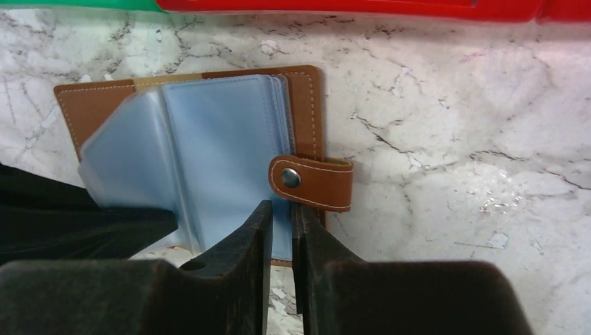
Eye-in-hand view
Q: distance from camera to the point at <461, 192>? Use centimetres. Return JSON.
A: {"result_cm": 12.7}
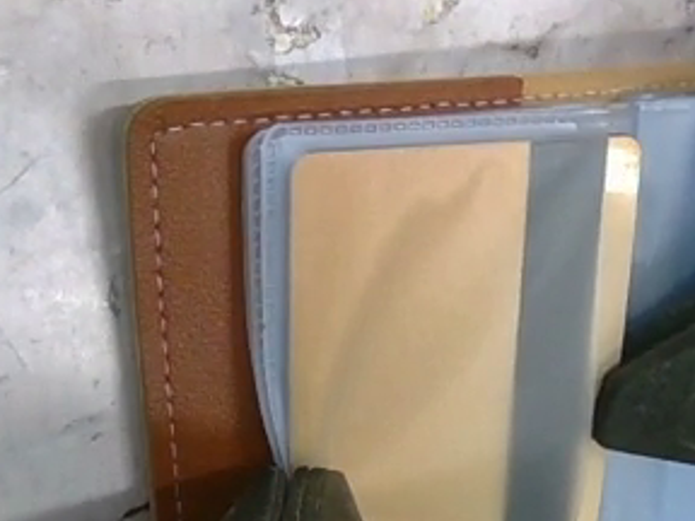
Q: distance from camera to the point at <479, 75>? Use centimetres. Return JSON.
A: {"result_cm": 16.6}
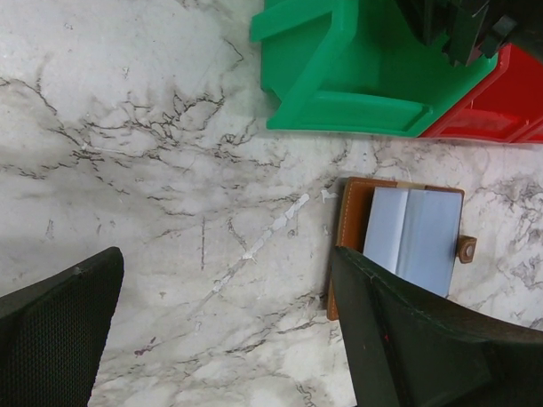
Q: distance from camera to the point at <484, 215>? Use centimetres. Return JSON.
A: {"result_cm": 39.5}
